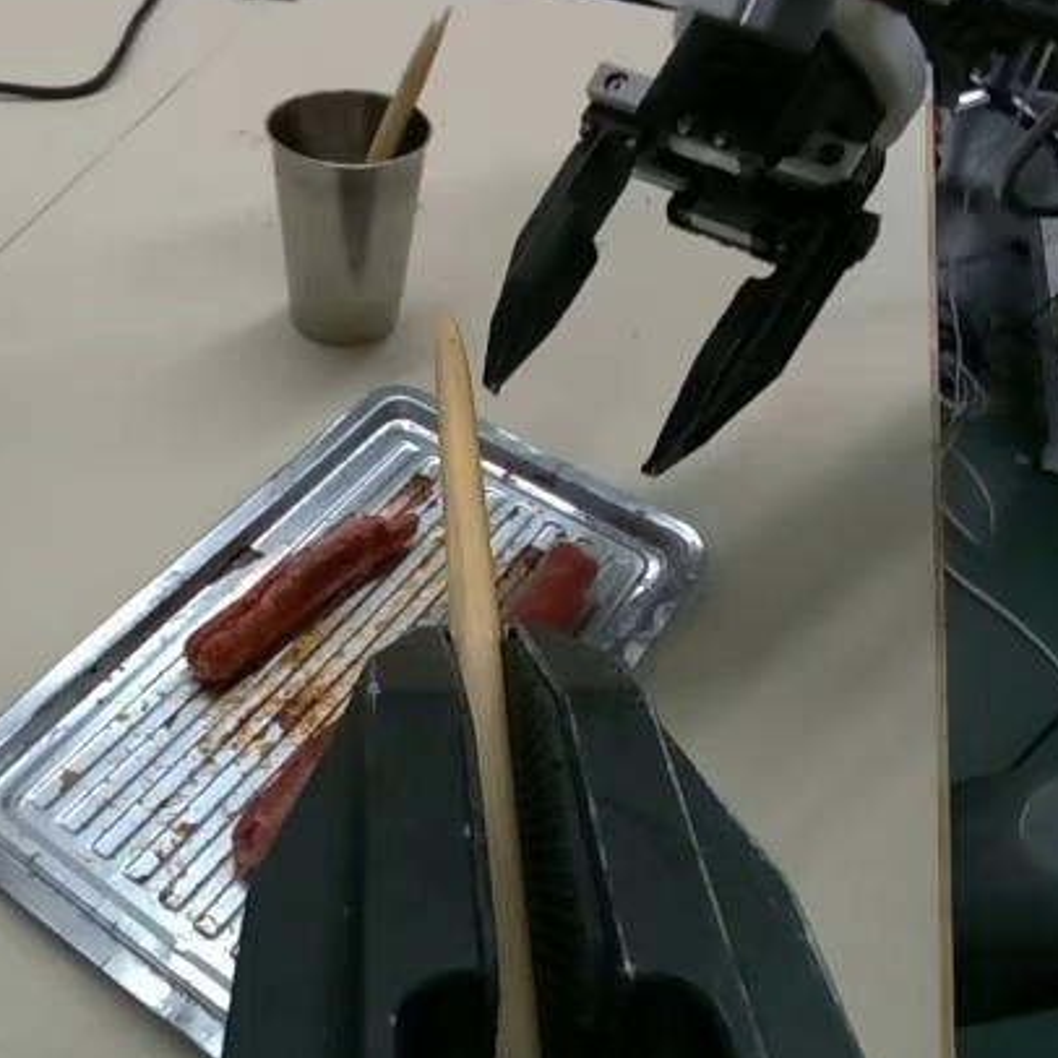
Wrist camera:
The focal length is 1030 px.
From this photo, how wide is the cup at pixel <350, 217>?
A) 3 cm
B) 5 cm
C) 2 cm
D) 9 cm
B

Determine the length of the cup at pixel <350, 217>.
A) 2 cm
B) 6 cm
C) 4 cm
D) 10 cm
D

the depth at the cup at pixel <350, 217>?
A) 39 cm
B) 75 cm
A

